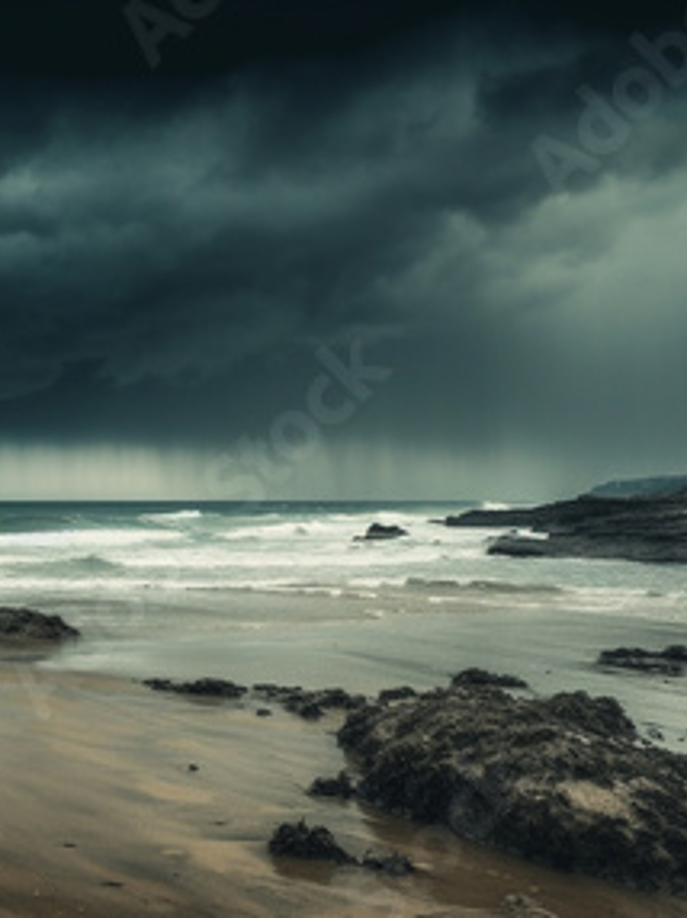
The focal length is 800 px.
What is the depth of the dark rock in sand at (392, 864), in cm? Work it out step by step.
Edge pixels: (360, 864), (415, 864)
Physical size ≈ 27.2 cm
Apparent size = 415 - 360 = 55 px
Depth = focal length * physical size / apparent size = 800 * 27.2 / 55 = 395.6 cm
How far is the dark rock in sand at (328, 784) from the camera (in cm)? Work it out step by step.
Edge pixels: (306, 793), (353, 779)
Physical size ≈ 31.4 cm
Apparent size = sqrt((353 - 306)^2 + (793 - 779)^2) = 49 px
Depth = focal length * physical size / apparent size = 800 * 31.4 / 49 = 512.7 cm
